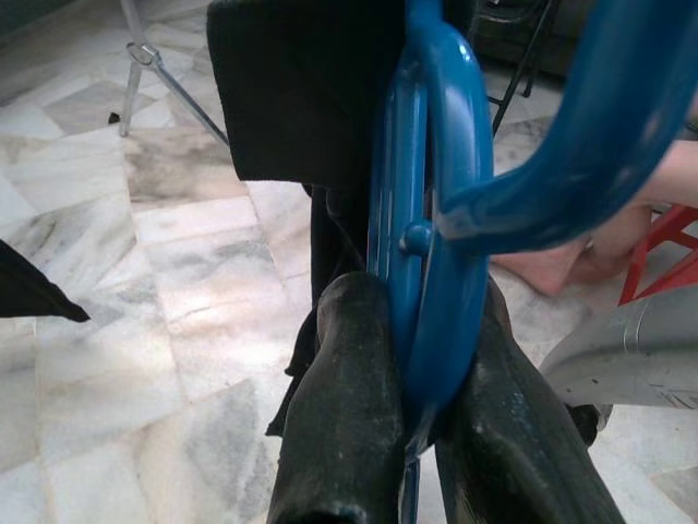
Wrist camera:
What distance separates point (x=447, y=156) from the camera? 0.063 meters.
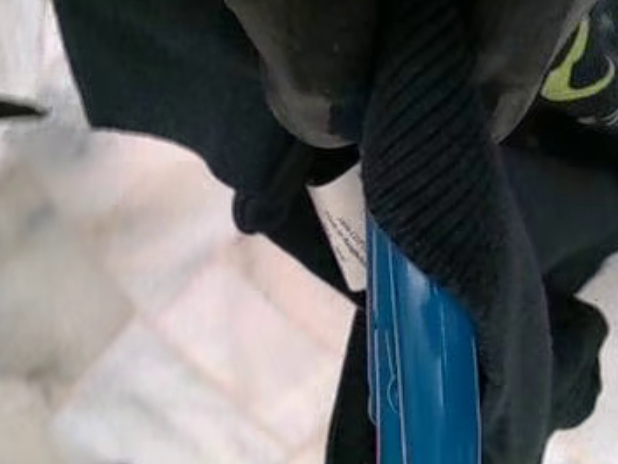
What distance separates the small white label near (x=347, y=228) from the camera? 0.157 meters.
